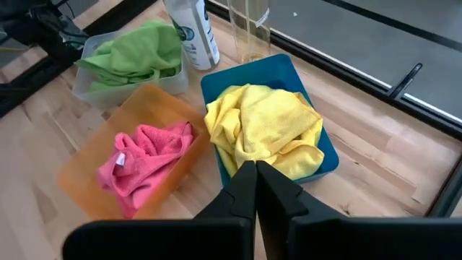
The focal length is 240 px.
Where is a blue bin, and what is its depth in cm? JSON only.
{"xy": [270, 71], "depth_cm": 50.7}
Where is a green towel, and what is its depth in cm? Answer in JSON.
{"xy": [135, 58], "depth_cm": 49.6}
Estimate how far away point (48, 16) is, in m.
0.582
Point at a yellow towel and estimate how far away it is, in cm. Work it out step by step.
Location: (263, 122)
Edges: (207, 128), (320, 135)
Size in the image = sqrt((320 - 207)^2 + (135 - 128)^2) = 113 px
Real size: about 19.0 cm
Depth = focal length * real size / size in the image = 240 * 19.0 / 113 = 40.4 cm
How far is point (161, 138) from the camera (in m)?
0.451
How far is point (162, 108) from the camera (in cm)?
53.0
